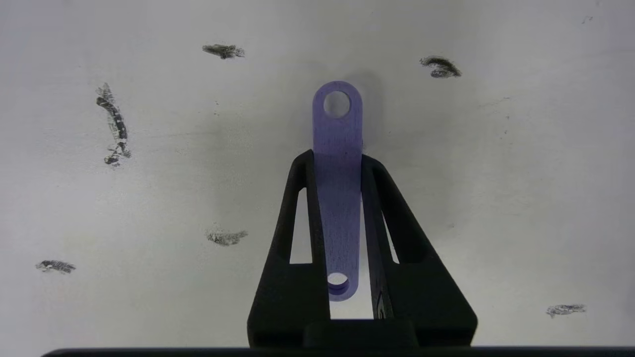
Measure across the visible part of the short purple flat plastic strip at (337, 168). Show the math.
True size ~ 8.9 cm
Endpoints: (337, 81), (339, 301)
Size in the image = sqrt((339 - 337)**2 + (301 - 81)**2) = 220 px
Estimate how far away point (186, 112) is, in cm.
13.1
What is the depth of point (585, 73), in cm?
12.9
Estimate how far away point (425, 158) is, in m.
0.136
